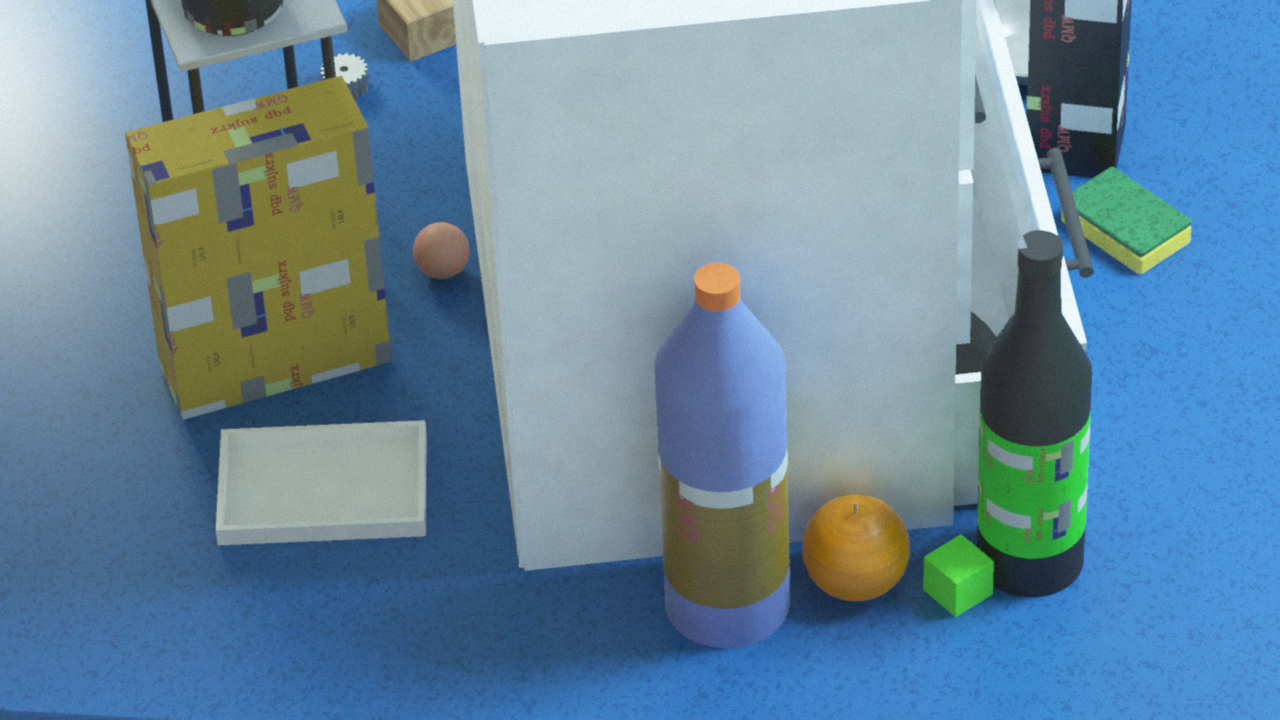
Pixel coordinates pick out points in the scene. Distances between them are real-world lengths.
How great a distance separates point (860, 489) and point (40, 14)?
35.06 inches

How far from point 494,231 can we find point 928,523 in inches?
17.05

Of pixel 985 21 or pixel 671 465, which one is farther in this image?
pixel 985 21

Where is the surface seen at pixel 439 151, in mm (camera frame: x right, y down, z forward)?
(-157, -163, 3606)

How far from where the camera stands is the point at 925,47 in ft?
9.783

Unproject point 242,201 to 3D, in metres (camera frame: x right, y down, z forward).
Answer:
(-0.283, -0.113, 3.278)

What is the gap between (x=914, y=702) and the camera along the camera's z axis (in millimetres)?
3171

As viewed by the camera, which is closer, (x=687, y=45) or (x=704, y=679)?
(x=687, y=45)

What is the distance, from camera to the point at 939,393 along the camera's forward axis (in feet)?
10.499

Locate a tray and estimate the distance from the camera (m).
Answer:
[322, 483], 3.341 m

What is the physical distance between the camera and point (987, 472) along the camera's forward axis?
125.16 inches

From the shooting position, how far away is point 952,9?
2963 millimetres

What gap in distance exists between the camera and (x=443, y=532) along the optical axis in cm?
330.5

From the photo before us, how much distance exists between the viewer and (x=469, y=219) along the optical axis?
11.637ft

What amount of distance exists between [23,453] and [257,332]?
195 millimetres

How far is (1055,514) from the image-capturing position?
3184mm

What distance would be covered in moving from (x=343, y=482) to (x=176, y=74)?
1.619 feet
